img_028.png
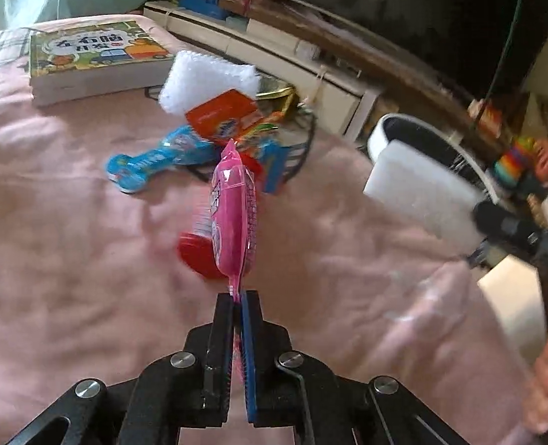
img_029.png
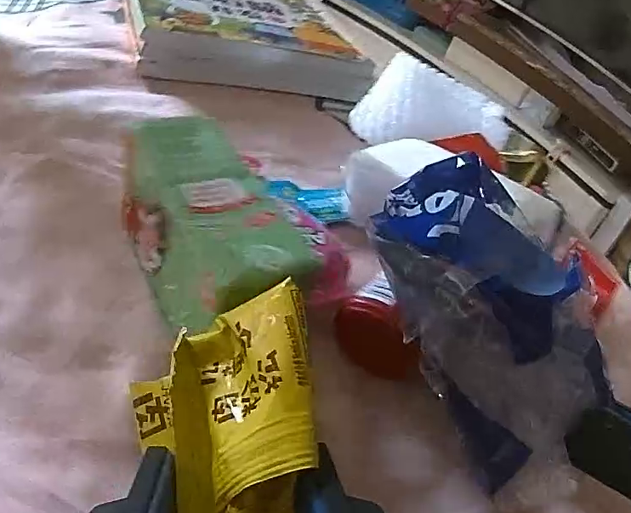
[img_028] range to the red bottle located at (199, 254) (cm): 15.9
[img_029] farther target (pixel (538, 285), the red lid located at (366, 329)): red lid located at (366, 329)
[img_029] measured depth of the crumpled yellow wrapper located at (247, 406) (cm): 10.9
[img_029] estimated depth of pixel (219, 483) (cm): 10.3
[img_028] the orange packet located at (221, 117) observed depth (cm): 22.6
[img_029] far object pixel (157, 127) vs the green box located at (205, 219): pixel (157, 127)
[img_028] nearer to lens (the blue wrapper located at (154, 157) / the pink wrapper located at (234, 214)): pink wrapper
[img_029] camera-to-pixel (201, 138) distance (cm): 18.0
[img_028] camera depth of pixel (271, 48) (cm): 107.1
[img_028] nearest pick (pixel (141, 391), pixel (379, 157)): pixel (141, 391)
